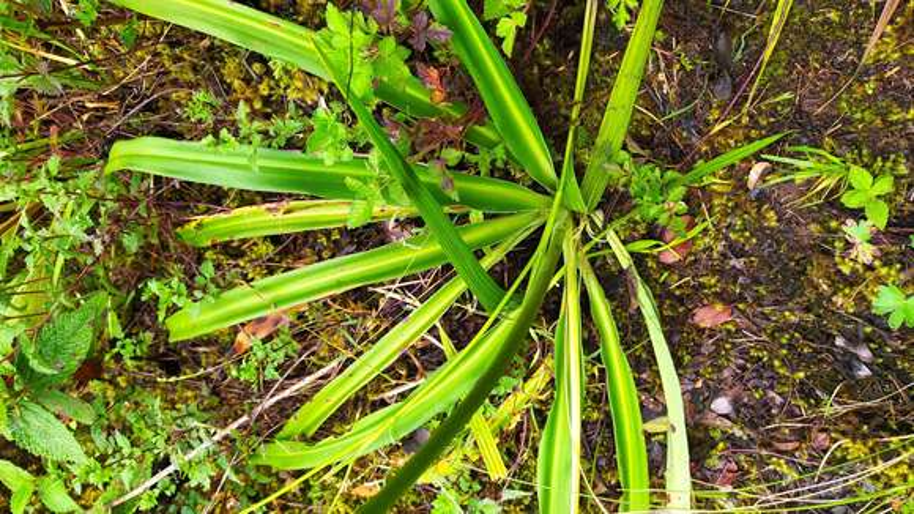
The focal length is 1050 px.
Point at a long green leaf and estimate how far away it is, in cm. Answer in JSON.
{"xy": [298, 172], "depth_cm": 80.7}
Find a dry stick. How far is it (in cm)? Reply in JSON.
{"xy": [227, 432], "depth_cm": 94.4}
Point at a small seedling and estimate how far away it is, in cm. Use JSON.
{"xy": [869, 194], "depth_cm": 80.3}
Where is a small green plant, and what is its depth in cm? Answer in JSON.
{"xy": [839, 182], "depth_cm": 82.6}
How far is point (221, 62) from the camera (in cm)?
92.8
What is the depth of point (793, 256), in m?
0.847
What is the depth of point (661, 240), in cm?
87.8
